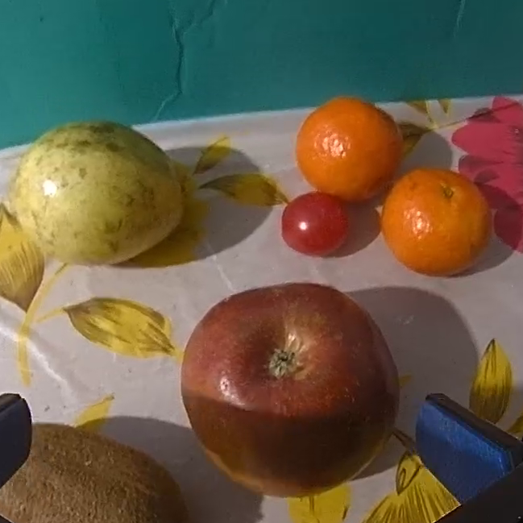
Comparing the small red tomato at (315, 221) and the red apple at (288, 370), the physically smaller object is the small red tomato.
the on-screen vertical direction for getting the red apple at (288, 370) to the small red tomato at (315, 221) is up
